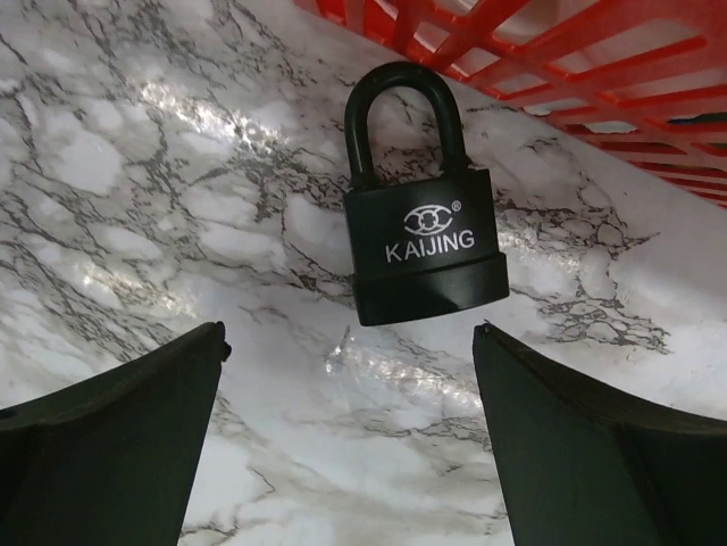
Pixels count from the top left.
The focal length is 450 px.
Does reaching the black padlock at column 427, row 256 mean moving the hand left or right? Answer in a sentence.
Answer:
In this image, the black padlock sits on the gripper's right.
Relative to my gripper, is the shackle on the left or the right? Answer in a sentence.
Answer:
The side of the gripper that the shackle is on is the right.
Determine if the end effector, advanced 3 cm along its pointing direction, would still be short of the shackle. Answer yes or no.
Answer:
Yes.
What's the forward offset of the black padlock from the fingertips along the tool axis? Answer in a sentence.
Answer:
The gripper's remaining advance to be level with the black padlock is 2.3 cm.
